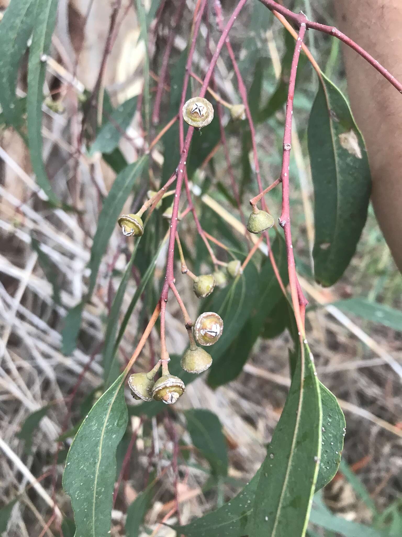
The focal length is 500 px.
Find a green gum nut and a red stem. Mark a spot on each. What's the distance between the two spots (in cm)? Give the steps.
Green gum nut: at (168, 388), depth: about 11.1 cm
Red stem: at (283, 178), depth: about 10.5 cm
Offset across the image: about 5.2 cm
Depth offset = 11.1 - 10.5 = 0.6 cm
Total distance = sqrt(offset across the image^2 + depth offset^2) = sqrt(5.2^2 + 0.6^2) = 5.2 cm
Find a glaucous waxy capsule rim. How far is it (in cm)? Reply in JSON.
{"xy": [213, 329], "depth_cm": 11.7}
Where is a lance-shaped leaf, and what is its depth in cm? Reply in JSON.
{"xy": [336, 182], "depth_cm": 15.6}
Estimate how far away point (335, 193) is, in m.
0.16
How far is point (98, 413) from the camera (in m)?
0.12
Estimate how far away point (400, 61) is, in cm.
13.5
